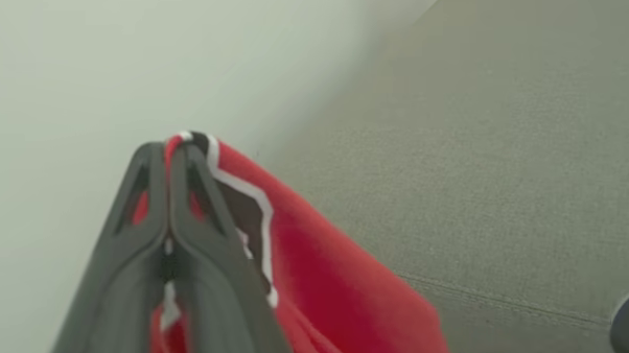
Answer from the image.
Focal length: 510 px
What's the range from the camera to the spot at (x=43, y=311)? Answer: 28.0 in
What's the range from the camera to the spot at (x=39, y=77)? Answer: 25.4 in
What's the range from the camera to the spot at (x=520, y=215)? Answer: 21.5 in
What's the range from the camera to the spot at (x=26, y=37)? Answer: 24.4 in
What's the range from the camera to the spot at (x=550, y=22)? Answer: 36.4 in
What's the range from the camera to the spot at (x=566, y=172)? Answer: 22.9 in
